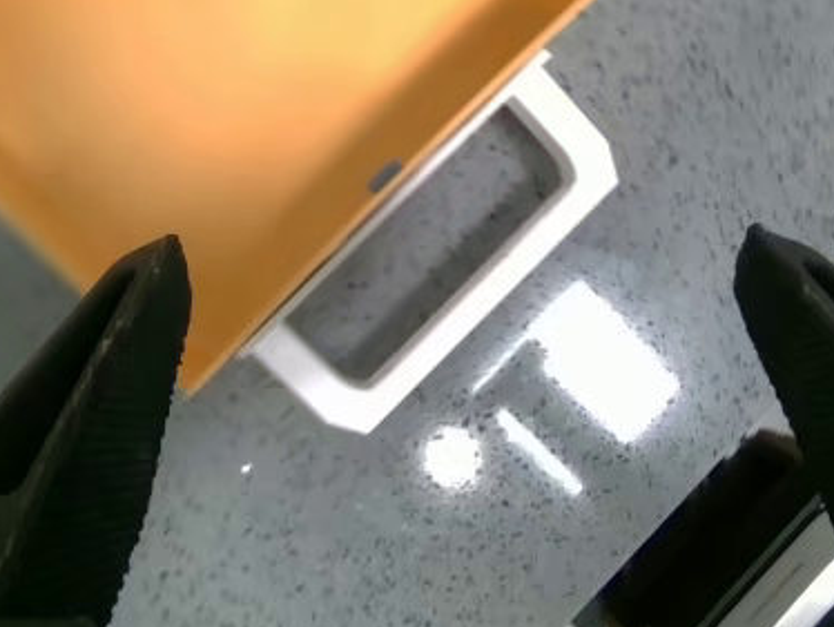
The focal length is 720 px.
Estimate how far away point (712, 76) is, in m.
0.30
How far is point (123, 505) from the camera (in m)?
0.09
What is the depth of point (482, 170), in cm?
29.6
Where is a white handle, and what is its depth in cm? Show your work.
Pixel: (353, 402)
Edges: (299, 396), (581, 113)
Size in pixels = sqrt((581 - 299)^2 + (396 - 113)^2) = 400 px
Real size ≈ 14.9 cm
Depth = focal length * real size / size in pixels = 720 * 14.9 / 400 = 26.8 cm
